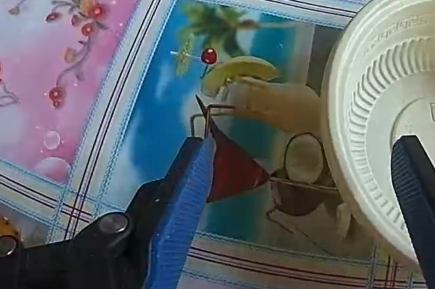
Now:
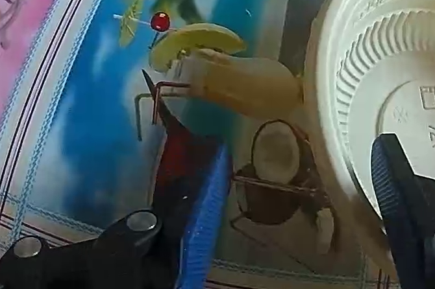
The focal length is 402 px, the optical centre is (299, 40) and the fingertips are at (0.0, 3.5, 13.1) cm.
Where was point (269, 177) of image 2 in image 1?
[298, 178]
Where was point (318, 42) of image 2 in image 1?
[327, 72]
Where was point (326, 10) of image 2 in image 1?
[340, 43]
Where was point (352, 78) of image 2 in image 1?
[369, 96]
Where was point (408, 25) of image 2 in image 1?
[419, 51]
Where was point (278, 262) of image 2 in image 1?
[303, 246]
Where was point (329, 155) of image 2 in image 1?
[339, 161]
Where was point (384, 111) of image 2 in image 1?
[397, 124]
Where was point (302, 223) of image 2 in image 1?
[324, 215]
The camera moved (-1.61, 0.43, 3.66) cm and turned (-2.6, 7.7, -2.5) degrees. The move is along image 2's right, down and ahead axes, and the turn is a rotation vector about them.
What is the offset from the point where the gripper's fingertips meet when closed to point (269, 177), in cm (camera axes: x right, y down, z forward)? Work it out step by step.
In image 1: (298, 178)
Lens distortion: small
With the camera's turn undone = (298, 178) rotated by (2.6, -7.7, 2.5) degrees = (238, 158)
Disparity in x = 238 − 269 = -31 px
Pixels from centre = 238 − 299 = -61 px
Depth = (focal length × move right − pixels from centre × move ahead) / disparity = (402 × (-1.61) − (-61) × 3.66) / (-31) = (-647.22 − (-223.26)) / (-31) = -423.96 / (-31) = 13.7 cm
Right of the camera ≈ -1.1 cm
Down from the camera ≈ 4.9 cm
Offset = (right, down, depth) − fingertips = (-1.1, 4.9, 13.7) − (0.0, 3.5, 13.1) = (-1.1, 1.4, 0.6) cm
If I closed now, would that point be between the fingertips? maybe
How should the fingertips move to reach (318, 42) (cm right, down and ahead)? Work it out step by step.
In image 1: (327, 72)
Lens distortion: small
With the camera's turn undone = (327, 72) rotated by (2.6, -7.7, 2.5) degrees = (272, 54)
Disparity in x = 272 − 318 = -46 px
Pixels from centre = 272 − 299 = -27 px
Depth = (focal length × move right − pixels from centre × move ahead) / disparity = (402 × (-1.61) − (-27) × 3.66) / (-46) = (-647.22 − (-98.82)) / (-46) = -548.4 / (-46) = 11.9 cm
Right of the camera = (x − centre x) × depth / focal length = (318 − 299) × 11.9 / 402 = 0.6 cm
Down from the camera = (y − centre y) × depth / focal length = (42 − 40) × 11.9 / 402 = 0.1 cm
Offset = (right, down, depth) − fingertips = (0.6, 0.1, 11.9) − (0.0, 3.5, 13.1) = (0.6, -3.4, -1.2) cm
If I closed now, would that point be between the fingertips? no
